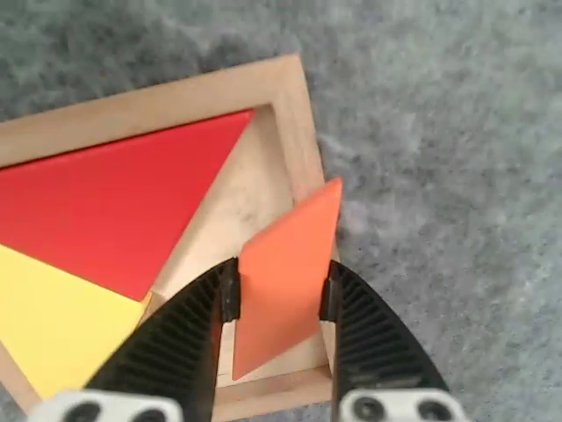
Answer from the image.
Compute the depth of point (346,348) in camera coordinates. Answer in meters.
0.091 m

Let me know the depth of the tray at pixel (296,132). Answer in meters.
0.109 m

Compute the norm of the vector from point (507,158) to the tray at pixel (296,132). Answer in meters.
0.070 m

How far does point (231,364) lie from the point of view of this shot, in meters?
0.149 m

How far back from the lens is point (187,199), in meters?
0.114 m

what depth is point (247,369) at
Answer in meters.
0.145 m

